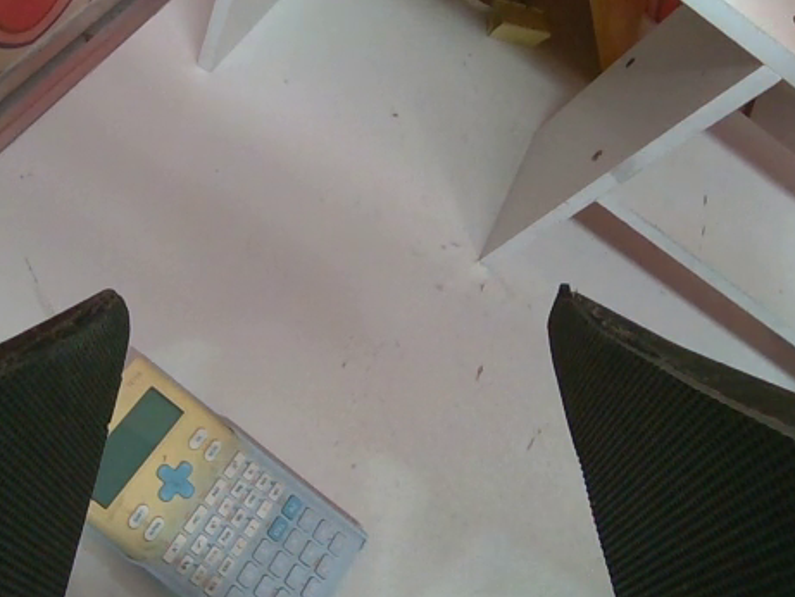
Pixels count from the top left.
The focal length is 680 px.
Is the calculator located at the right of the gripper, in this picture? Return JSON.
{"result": false}
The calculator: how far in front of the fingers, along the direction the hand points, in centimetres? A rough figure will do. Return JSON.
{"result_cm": 3}
